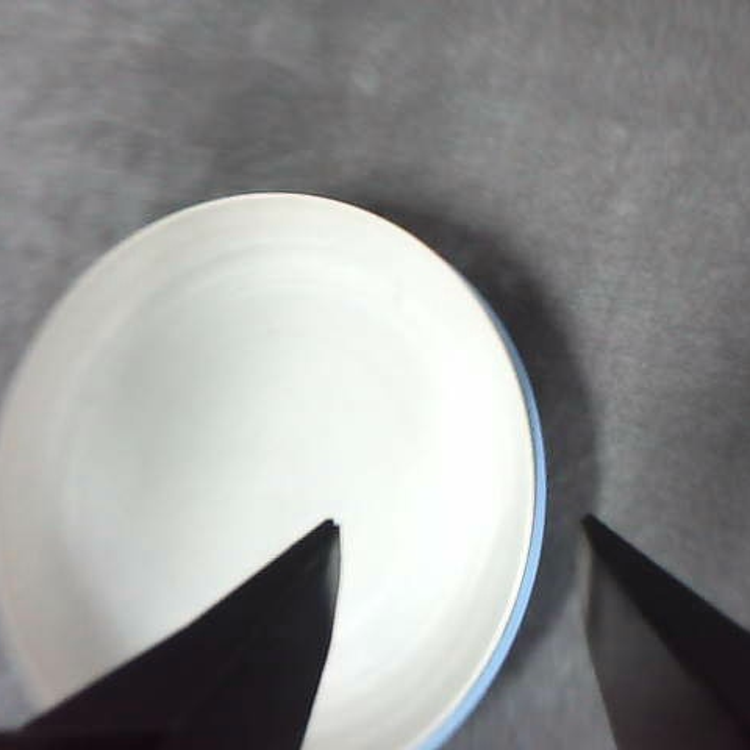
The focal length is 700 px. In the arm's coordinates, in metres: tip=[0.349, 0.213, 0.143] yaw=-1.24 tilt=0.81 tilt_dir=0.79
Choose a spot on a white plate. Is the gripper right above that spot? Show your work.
White plate: at (263, 471)
Going straight down, the gripper lands at: (603, 577)
Gap right in the image ≈ -0.120 m
Gap up in the image ≈ 0.039 m
Image right, in the arm's axes = (cos(yaw), sin(yaw)) = (cos(-1.24), sin(-1.24)) = (0.325, -0.946)
Image up, in the arm's axes = (-sin(yaw), cos(yaw)) = (0.946, 0.325)
Move = gap right * image right + gap up * image up = -0.120 * (0.325, -0.946) + 0.039 * (0.946, 0.325) = (-0.002, 0.126) m
Target = tip + move = (0.349, 0.213) + (-0.002, 0.126) = (0.347, 0.339) m
Distance to move = sqrt((-0.002)^2 + 0.126^2) = 0.126 m
Lined up (within 0.02 m)? 0.126 >= 0.02, so no
